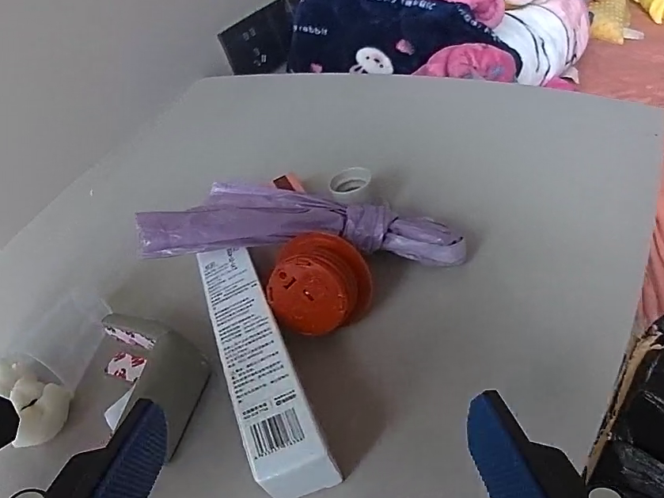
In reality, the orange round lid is 0.04 m wide.
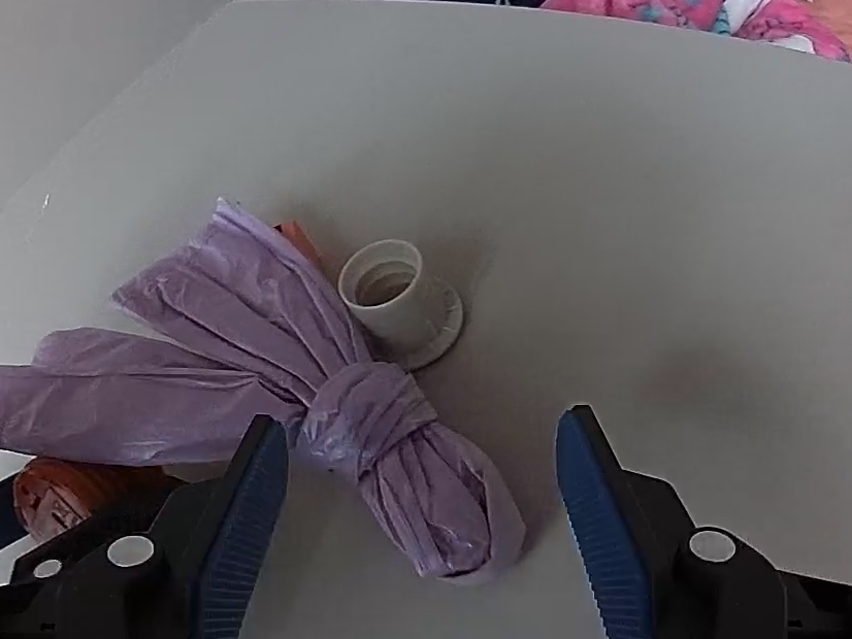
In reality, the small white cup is 0.02 m wide.
